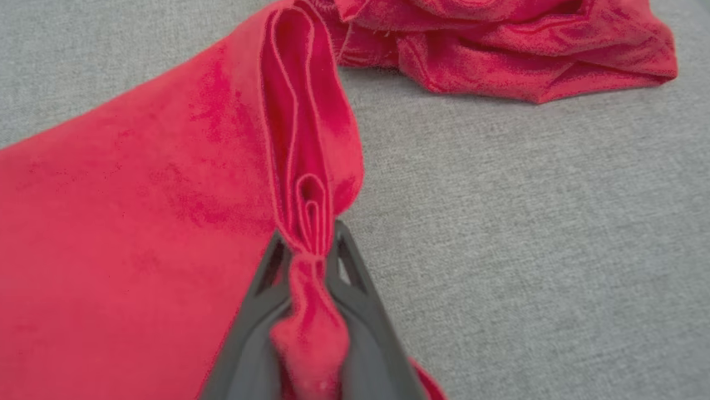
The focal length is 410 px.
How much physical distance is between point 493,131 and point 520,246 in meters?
0.050

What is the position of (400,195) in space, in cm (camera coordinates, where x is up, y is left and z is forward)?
(0.2, -1.7, 16.5)

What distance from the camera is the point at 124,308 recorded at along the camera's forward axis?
0.127 meters

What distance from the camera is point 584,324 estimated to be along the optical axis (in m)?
0.154

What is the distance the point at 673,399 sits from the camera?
0.149m

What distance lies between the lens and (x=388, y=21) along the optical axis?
151 mm

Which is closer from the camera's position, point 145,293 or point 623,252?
point 145,293

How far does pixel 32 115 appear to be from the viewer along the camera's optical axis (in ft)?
0.548

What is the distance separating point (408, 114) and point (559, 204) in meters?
0.068

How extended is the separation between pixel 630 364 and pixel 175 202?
0.544 ft

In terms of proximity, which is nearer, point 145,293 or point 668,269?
point 145,293

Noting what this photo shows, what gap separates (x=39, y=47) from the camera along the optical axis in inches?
7.30

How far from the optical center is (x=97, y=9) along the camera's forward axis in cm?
20.0

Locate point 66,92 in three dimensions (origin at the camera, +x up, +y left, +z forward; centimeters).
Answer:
(5.1, 13.5, 17.4)

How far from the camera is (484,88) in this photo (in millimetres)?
179

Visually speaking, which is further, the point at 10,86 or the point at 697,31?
the point at 697,31

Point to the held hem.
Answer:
(308, 232)
